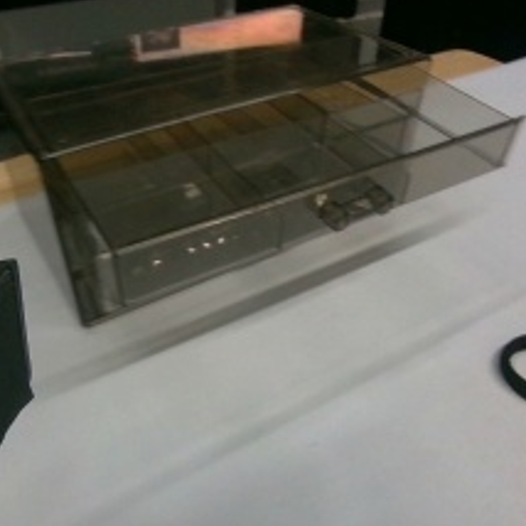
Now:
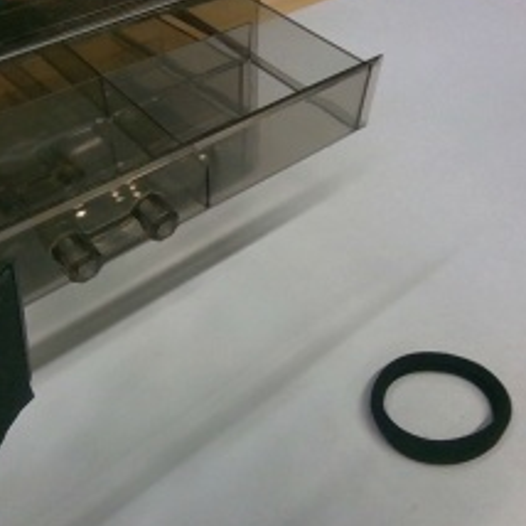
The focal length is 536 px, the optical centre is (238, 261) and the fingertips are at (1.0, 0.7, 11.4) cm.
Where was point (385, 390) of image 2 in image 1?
[510, 358]
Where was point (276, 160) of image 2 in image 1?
[426, 188]
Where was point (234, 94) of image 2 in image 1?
[394, 141]
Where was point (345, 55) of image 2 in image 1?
[496, 113]
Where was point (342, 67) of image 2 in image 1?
[493, 122]
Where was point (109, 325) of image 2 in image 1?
[297, 294]
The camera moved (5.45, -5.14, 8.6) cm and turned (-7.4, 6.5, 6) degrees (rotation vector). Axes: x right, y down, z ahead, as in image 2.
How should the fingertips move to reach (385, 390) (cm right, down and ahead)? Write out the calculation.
Match in image 1: (510, 358)
Lens distortion: small
Without the rotation = (510, 358) rotated by (7.4, -6.5, -6) degrees = (439, 261)
Disparity in y = 261 - 390 = -129 px
Pixels from centre = 261 - 261 = 0 px
Depth = (focal length · move down - pixels from centre · move ahead) / disparity = (536 · (-5.14) - 0 · 8.6) / (-129) = (-2755.04 - 0) / (-129) = -2755.04 / (-129) = 21.4 cm
Right of the camera = (x - centre x) · depth / focal length = (385 - 238) · 21.4 / 536 = 5.9 cm
Down from the camera = (y - centre y) · depth / focal length = (390 - 261) · 21.4 / 536 = 5.2 cm
From the fingertips = (right, down, depth) - fingertips = (5.9, 5.2, 21.4) - (1.0, 0.7, 11.4) = (4.9, 4.5, 10.0) cm
If I closed now, would that point be between the fingertips? no
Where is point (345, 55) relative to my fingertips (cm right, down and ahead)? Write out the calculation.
Match in image 1: (496, 113)
Lens distortion: small
Without the rotation = (496, 113) rotated by (7.4, -6.5, -6) degrees = (415, 21)
Disparity in x = 415 - 345 = 70 px
Pixels from centre = 415 - 238 = 177 px
Depth = (focal length · move right - pixels from centre · move ahead) / disparity = (536 · 5.45 - 177 · 8.6) / 70 = (2921.2 - 1522.2) / 70 = 1399 / 70 = 20.0 cm
Right of the camera = (x - centre x) · depth / focal length = (345 - 238) · 20.0 / 536 = 4.0 cm
Down from the camera = (y - centre y) · depth / focal length = (55 - 261) · 20.0 / 536 = -7.7 cm
From the fingertips = (right, down, depth) - fingertips = (4.0, -7.7, 20.0) - (1.0, 0.7, 11.4) = (3.0, -8.4, 8.6) cm
If I closed now, would that point be between the fingertips? no
